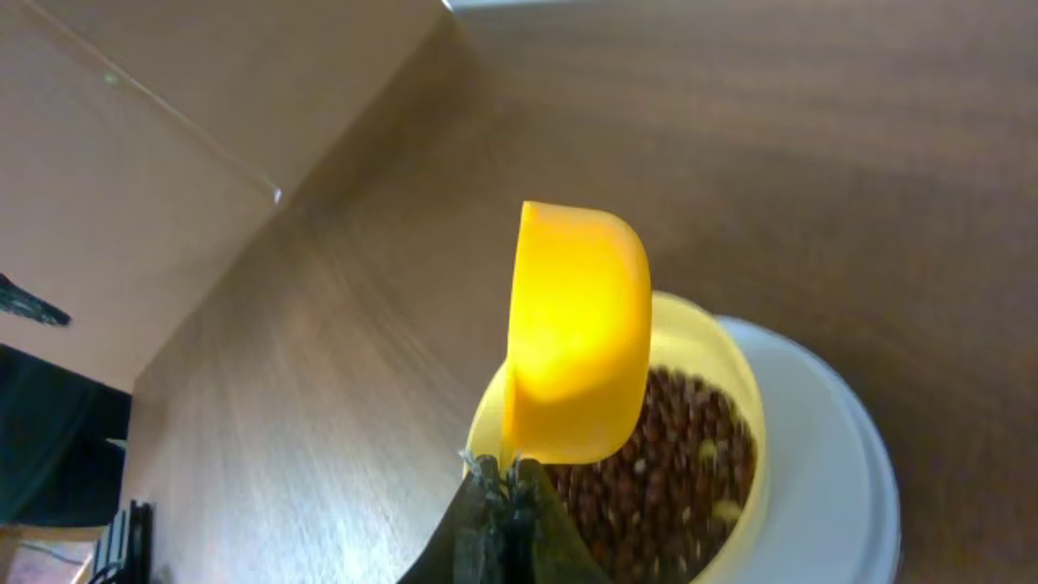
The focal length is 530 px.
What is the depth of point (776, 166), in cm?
31.1
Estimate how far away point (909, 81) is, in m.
0.29
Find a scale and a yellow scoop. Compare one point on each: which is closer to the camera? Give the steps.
Scale: at (831, 532), depth ≈ 17.1 cm
Yellow scoop: at (581, 291), depth ≈ 10.9 cm
Compare the depths: 10.9 < 17.1
Closer: yellow scoop
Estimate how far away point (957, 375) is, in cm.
20.5
